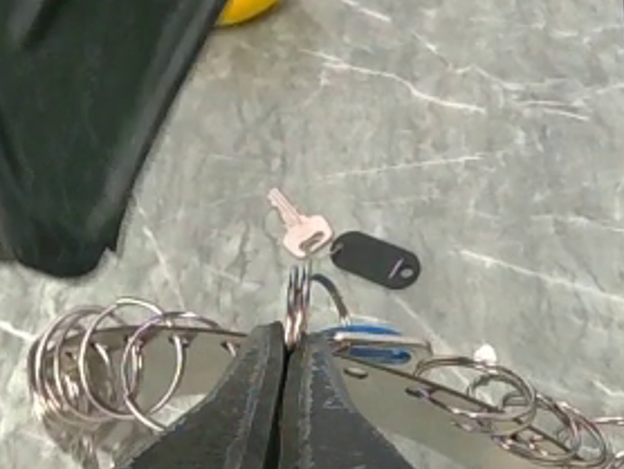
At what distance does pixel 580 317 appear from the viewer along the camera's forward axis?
0.388m

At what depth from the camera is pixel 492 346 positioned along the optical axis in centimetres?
39.1

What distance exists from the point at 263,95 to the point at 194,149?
0.178ft

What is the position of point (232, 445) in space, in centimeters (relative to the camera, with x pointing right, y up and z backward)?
(-0.8, -2.3, -9.4)

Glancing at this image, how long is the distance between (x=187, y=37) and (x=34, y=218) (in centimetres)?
3.5

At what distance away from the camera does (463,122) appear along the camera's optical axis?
1.565 feet

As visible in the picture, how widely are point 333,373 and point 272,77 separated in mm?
436

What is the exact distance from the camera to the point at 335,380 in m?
0.120

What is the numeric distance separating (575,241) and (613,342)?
57 millimetres

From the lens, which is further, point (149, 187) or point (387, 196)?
point (149, 187)

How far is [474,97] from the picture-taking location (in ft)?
1.593

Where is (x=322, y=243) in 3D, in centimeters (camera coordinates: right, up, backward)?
(0.6, -0.5, -45.1)

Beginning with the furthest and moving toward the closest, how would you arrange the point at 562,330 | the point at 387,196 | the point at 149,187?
the point at 149,187, the point at 387,196, the point at 562,330

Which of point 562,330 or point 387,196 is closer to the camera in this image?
point 562,330

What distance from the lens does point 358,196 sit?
1.526 ft

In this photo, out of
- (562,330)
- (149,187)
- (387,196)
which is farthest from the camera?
(149,187)

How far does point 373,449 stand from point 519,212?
0.353 m

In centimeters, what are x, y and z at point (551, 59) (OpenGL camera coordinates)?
(13.3, 9.7, -48.7)

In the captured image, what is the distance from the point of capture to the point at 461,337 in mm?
398

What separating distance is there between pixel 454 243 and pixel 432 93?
0.107 m

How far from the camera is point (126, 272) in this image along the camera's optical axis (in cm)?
47.7

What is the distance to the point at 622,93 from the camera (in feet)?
1.506
